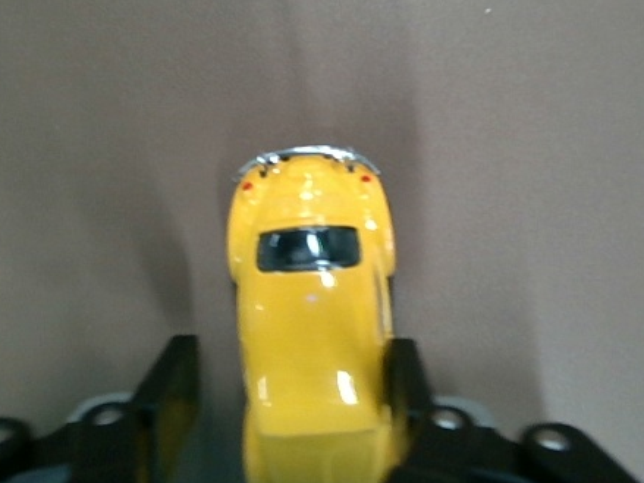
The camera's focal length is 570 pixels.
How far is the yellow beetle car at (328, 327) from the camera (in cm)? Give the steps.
Real size ≈ 3.9 cm
Edge pixels: (238, 328), (391, 327)
Apparent size = √((391 - 238)² + (328 - 327)²) = 153 px
Distance from the camera = focal length × real size / apparent size = 570 × 3.9 / 153 = 14.5 cm
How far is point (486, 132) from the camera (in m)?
0.167
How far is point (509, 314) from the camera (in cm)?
17.5
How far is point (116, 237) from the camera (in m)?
0.168
